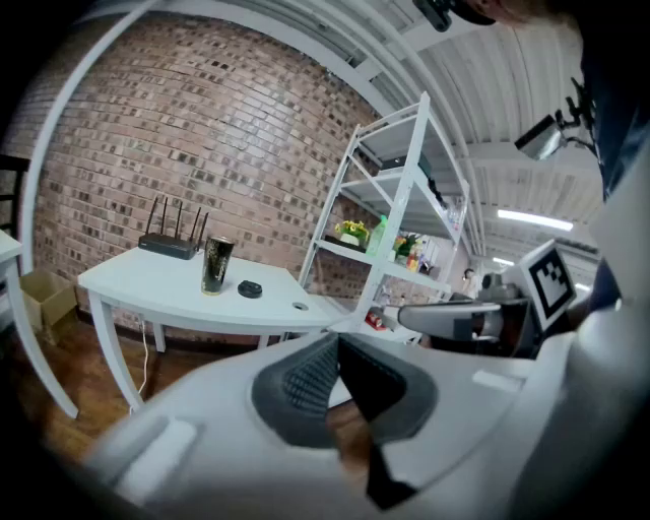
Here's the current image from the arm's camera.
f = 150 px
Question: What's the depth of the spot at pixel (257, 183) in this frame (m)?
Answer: approx. 0.794 m

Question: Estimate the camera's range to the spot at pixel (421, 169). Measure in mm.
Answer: approx. 635 mm

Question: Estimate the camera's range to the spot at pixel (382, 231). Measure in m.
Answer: approx. 0.725 m

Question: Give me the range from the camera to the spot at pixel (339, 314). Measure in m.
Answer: approx. 0.967 m

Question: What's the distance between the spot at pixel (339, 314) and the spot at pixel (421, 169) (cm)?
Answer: approx. 96.8 cm

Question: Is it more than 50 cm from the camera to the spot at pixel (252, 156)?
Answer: yes

